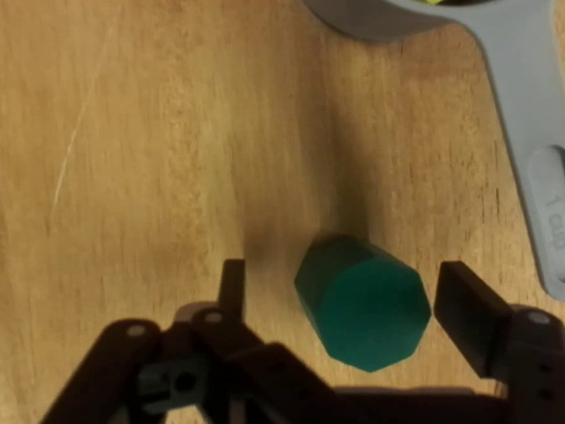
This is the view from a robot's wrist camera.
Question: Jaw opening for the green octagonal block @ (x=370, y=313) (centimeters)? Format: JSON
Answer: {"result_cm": 5.0}

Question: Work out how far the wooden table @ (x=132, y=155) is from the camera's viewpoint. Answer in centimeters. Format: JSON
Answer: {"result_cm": 17.7}

